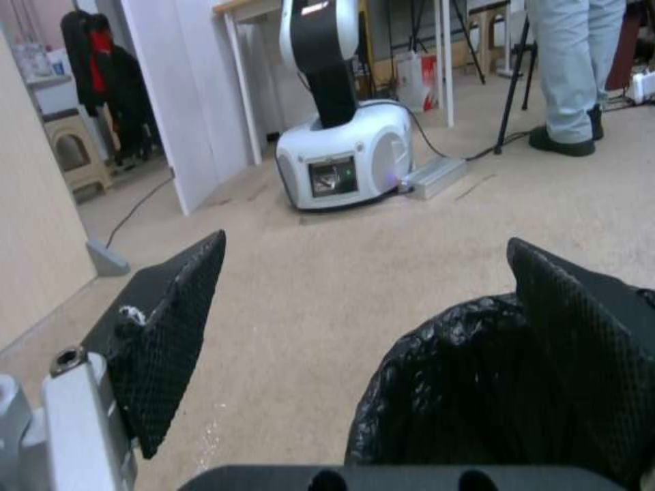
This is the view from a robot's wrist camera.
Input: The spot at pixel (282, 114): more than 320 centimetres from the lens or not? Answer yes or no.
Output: no
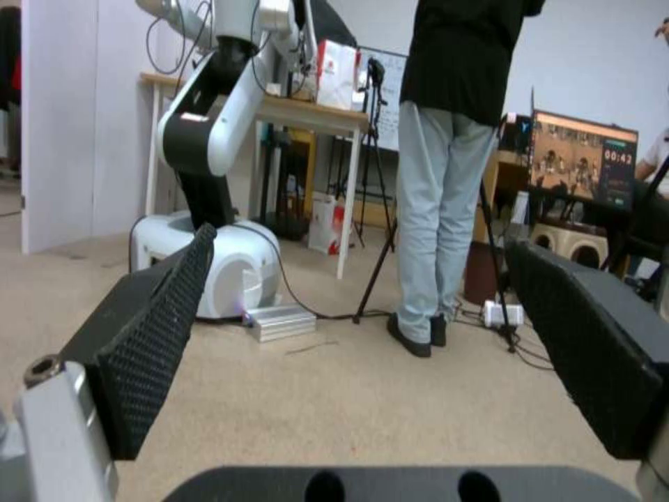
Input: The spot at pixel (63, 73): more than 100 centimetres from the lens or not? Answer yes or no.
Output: yes
